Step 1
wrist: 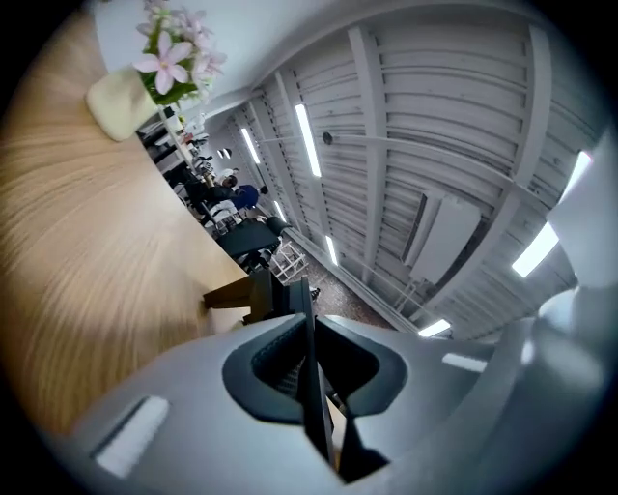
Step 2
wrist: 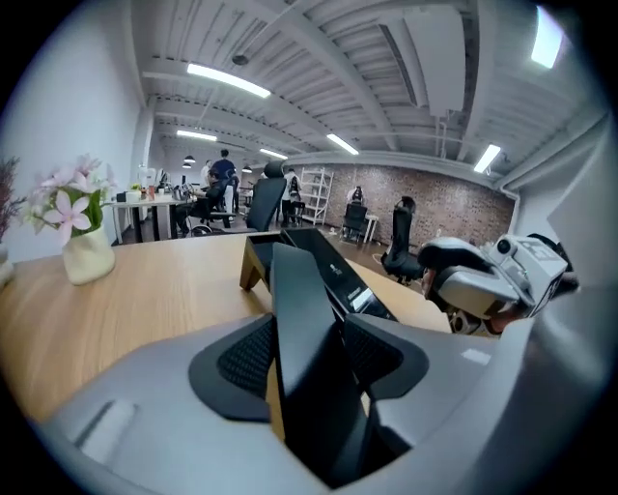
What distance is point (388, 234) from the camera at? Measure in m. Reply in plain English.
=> Somewhere near 3.87 meters.
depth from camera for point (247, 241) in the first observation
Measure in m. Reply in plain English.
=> Maybe 1.11 meters.
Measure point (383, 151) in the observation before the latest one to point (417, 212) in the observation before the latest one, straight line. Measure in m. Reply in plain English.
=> Just about 0.97 meters.
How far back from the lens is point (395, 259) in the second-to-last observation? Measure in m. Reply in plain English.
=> Approximately 2.98 meters.
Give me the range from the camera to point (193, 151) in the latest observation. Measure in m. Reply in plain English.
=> About 4.04 meters from the camera.
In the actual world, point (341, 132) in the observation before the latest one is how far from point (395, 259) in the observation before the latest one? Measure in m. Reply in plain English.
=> It comes to 2.80 meters.
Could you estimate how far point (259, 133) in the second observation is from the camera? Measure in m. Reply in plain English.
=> I'd estimate 3.62 meters.
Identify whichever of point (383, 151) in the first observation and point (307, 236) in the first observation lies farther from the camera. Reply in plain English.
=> I think point (307, 236) in the first observation.
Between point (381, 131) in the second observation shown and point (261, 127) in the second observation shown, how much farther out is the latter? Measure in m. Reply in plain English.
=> My estimate is 1.05 meters.
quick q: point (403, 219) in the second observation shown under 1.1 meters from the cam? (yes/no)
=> no
